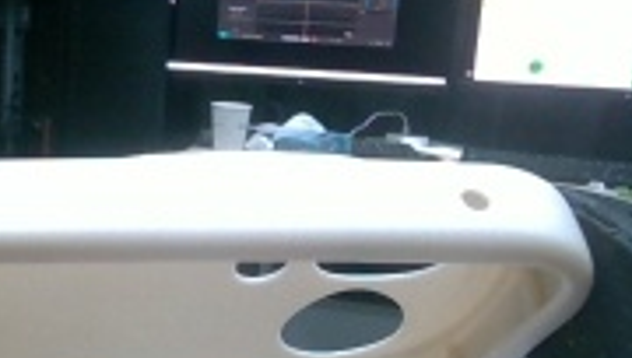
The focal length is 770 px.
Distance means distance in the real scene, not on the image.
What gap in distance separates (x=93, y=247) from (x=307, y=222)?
2.1 cm

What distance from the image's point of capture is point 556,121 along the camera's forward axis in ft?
5.99

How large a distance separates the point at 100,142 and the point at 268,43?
590 millimetres

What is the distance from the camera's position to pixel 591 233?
9.6 cm

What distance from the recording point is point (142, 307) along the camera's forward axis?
3.31 inches

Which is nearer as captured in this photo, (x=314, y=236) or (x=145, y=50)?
(x=314, y=236)

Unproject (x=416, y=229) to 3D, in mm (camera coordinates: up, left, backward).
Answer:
(-5, -9, -80)

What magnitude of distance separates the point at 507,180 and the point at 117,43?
1973 millimetres

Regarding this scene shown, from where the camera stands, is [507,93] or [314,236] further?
[507,93]

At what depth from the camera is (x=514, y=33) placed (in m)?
1.64

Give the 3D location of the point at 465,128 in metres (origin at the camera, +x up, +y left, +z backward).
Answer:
(0.113, -0.321, -1.834)

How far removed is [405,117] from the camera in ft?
5.92

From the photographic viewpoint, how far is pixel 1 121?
2098 mm

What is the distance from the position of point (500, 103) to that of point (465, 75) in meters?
0.17

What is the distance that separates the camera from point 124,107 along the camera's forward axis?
1938mm

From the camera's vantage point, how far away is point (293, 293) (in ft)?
0.30

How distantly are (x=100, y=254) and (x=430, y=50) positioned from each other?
168.5 cm

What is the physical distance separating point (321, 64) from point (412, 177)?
1.65 m

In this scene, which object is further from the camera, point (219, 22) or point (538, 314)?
point (219, 22)

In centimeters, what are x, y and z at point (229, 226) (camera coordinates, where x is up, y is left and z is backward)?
(-0.5, 0.8, -7.3)

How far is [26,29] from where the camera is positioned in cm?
206.9
